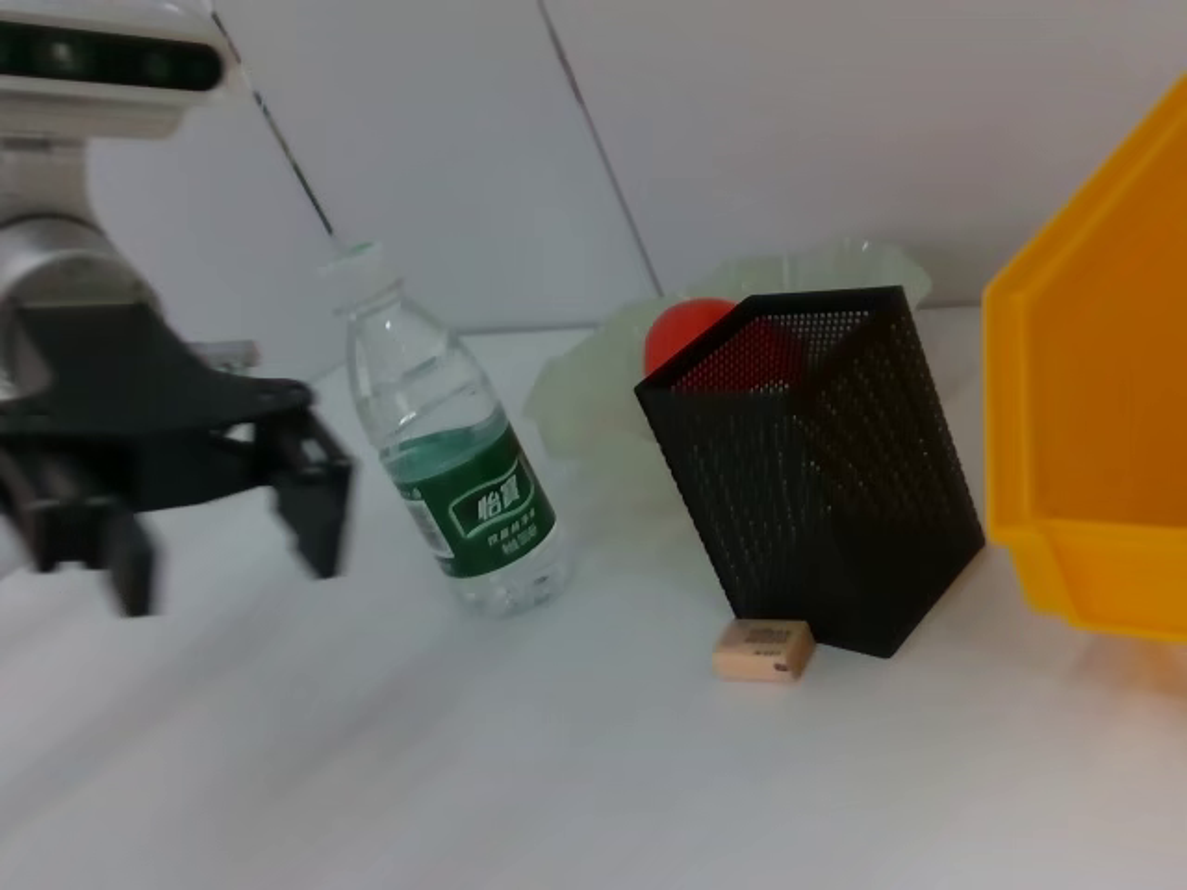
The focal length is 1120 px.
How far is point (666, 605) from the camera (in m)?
0.479
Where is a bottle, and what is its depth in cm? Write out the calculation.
Location: (455, 473)
Opposite edges: (348, 255), (532, 605)
Size in pixels = sqrt((532 - 348)^2 + (605 - 255)^2) = 395 px
Physical size: about 17.5 cm
Depth = focal length * physical size / size in pixels = 1120 * 17.5 / 395 = 49.6 cm
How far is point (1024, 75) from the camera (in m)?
0.530
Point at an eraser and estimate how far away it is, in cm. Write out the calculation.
Location: (763, 649)
Opposite edges: (715, 648), (811, 653)
Size in pixels = sqrt((811 - 715)^2 + (653 - 648)^2) = 96 px
Physical size: about 3.5 cm
Depth = focal length * physical size / size in pixels = 1120 * 3.5 / 96 = 40.8 cm
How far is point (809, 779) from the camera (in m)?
0.356
